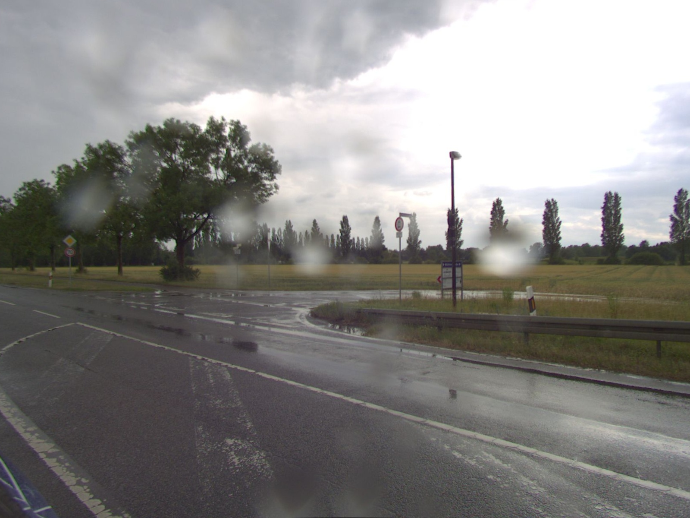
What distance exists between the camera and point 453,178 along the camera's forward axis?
1294 cm

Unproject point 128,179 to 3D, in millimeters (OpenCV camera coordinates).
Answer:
(-15686, -5587, 31348)

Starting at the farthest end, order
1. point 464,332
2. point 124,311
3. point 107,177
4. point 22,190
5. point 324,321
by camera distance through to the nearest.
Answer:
point 22,190 > point 107,177 > point 124,311 > point 324,321 > point 464,332

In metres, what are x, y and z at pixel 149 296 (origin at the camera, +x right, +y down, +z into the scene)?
(-10.09, 1.89, 22.32)

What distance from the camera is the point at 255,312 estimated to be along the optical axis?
47.1ft

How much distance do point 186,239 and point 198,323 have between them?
25222mm

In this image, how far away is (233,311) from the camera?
48.2 feet

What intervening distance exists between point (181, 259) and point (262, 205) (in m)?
7.93

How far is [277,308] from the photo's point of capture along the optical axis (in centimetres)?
1564

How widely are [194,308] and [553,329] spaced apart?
1238 centimetres

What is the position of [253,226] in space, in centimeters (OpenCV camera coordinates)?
(-671, -233, 3169)

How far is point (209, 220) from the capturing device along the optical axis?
33883 millimetres

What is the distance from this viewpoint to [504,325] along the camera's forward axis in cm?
814

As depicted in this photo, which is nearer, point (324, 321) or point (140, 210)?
point (324, 321)

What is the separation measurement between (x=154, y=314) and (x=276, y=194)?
78.1ft

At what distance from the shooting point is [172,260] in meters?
35.3

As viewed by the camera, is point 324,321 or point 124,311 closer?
point 324,321

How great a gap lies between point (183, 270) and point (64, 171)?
29.6 metres

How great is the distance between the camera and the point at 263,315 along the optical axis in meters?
13.4

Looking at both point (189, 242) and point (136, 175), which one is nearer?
point (136, 175)

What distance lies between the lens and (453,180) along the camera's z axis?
1301 centimetres

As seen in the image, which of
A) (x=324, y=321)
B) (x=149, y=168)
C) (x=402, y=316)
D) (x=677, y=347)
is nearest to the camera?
(x=677, y=347)

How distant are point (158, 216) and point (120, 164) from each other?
6.68 m
